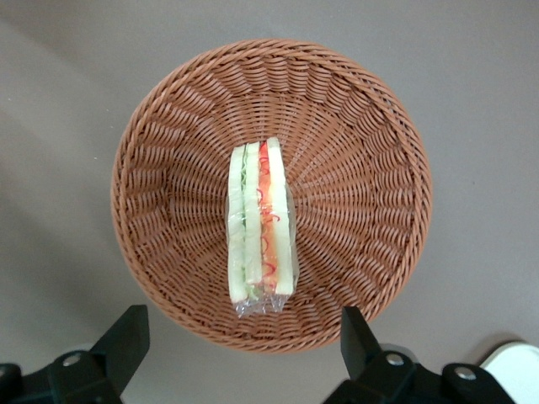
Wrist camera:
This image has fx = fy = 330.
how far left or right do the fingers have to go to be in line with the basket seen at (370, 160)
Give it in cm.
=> right by 11.3 centimetres
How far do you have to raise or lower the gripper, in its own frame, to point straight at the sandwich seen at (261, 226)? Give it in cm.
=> up by 2.1 centimetres
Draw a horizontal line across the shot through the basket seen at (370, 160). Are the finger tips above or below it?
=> below
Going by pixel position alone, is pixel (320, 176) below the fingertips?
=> no
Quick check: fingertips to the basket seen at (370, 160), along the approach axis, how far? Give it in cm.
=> about 18.0 centimetres
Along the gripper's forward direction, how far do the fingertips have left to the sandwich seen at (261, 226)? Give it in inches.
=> about 3.8 inches
